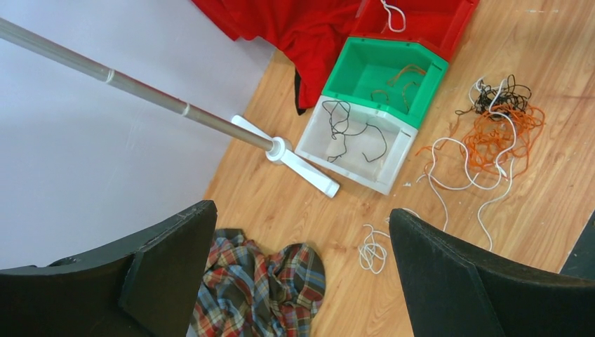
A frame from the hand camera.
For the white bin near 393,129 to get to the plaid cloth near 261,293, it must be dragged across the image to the left.
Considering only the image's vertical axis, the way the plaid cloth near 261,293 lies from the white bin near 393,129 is down.
